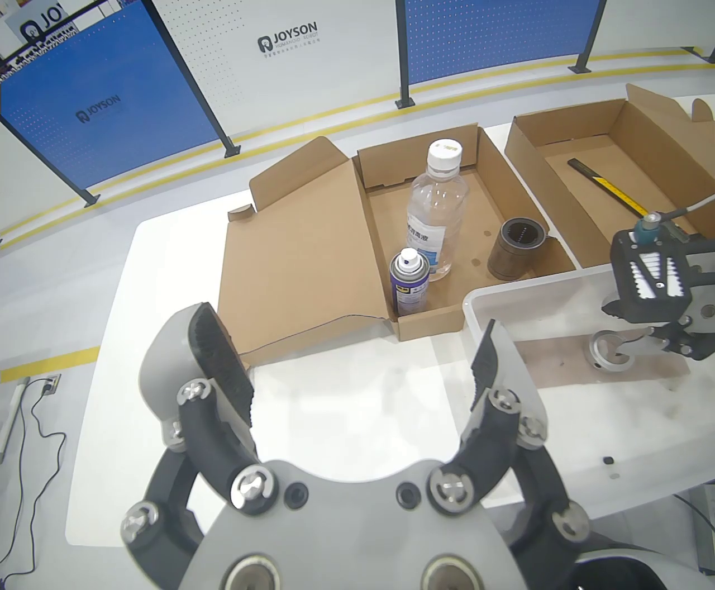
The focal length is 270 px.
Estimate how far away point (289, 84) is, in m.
1.949
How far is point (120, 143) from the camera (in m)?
2.111
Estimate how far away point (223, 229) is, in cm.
52.4
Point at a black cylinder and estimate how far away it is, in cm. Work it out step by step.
Location: (515, 248)
Endpoints: (495, 239), (533, 258)
Size in pixels = sqrt((533 - 495)^2 + (258 - 239)^2) = 42 px
Physical size ≈ 4.9 cm
Distance from the camera = focal length * physical size / size in pixels = 270 * 4.9 / 42 = 31.5 cm
